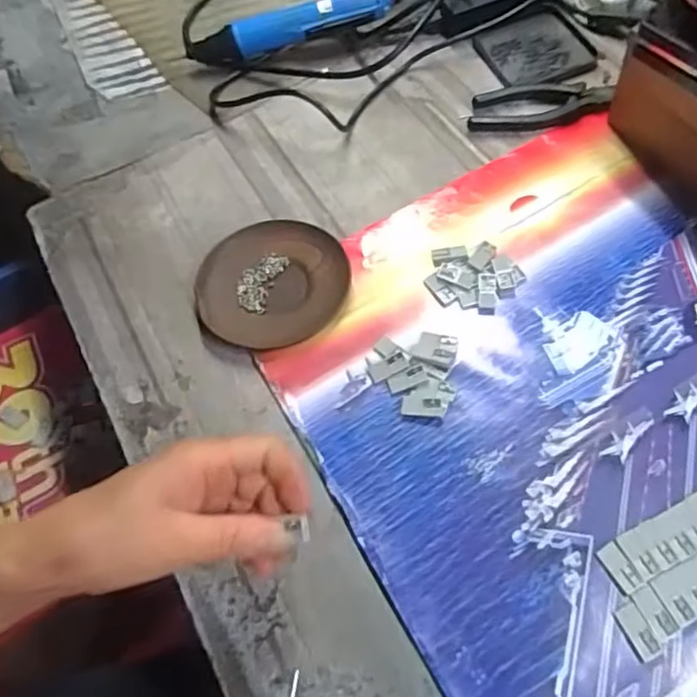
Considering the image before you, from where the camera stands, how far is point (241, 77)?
0.611 m

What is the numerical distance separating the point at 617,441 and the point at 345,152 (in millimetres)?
342

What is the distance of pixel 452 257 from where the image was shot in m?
0.476

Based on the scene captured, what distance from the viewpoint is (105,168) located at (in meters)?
0.583

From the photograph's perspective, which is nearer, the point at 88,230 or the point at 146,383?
the point at 146,383

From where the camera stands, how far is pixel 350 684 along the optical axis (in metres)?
0.367

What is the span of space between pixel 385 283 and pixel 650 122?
0.908ft

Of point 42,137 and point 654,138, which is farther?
point 42,137

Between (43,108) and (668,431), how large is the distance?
2.121 ft

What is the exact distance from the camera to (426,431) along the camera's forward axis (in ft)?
1.395

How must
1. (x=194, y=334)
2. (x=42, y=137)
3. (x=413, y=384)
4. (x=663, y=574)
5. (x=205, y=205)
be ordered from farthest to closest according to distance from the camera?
(x=42, y=137)
(x=205, y=205)
(x=194, y=334)
(x=413, y=384)
(x=663, y=574)

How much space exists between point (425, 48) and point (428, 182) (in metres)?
0.181

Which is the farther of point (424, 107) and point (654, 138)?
point (424, 107)

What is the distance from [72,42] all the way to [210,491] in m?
0.584

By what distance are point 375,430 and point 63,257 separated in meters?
0.311

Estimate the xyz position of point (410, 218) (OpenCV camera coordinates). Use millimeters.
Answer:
(54, -112, 505)

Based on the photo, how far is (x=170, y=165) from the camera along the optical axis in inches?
22.47

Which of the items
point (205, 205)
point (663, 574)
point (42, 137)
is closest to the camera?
point (663, 574)

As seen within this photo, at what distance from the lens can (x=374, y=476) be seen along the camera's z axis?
0.416 metres

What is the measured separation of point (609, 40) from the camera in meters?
0.581

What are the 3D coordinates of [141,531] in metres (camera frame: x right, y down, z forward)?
(-0.094, 0.083, 0.311)

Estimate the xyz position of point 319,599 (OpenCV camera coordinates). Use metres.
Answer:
(-0.014, 0.147, 0.388)

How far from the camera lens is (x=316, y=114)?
57.6 cm
